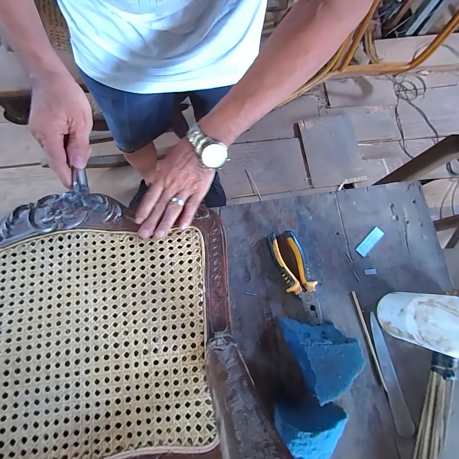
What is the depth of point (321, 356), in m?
0.336
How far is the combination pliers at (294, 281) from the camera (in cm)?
39.7
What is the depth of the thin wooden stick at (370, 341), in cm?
38.7
